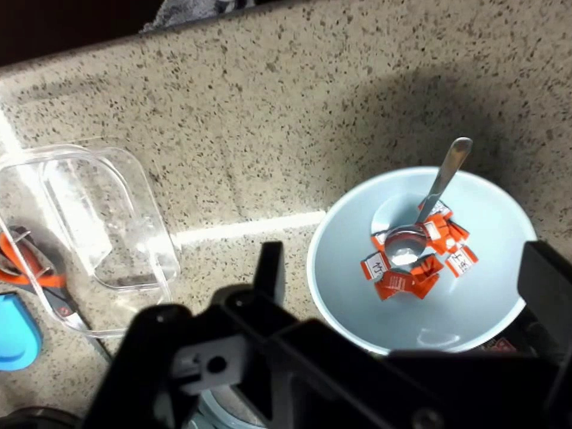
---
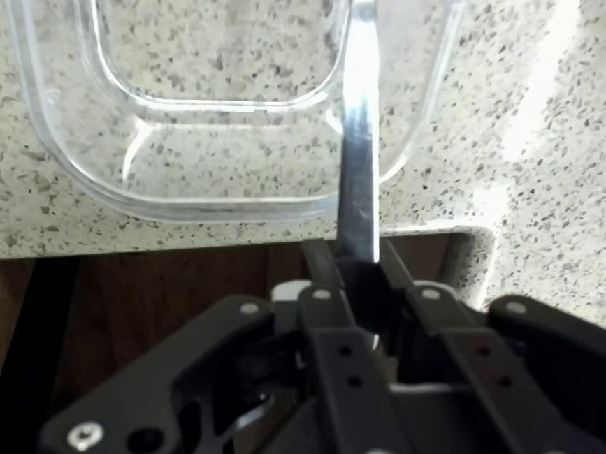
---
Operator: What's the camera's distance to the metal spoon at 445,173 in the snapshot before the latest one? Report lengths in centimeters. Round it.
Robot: about 29 centimetres
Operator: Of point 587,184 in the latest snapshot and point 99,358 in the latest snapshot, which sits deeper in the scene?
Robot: point 99,358 in the latest snapshot
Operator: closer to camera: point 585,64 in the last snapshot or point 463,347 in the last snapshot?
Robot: point 463,347 in the last snapshot
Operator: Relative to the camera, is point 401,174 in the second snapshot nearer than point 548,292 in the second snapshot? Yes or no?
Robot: yes
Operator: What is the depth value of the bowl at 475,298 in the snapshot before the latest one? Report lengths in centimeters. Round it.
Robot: about 38 centimetres
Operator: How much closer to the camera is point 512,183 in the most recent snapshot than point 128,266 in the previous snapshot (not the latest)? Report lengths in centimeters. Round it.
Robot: 21 centimetres
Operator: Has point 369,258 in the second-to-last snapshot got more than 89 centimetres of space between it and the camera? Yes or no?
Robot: no
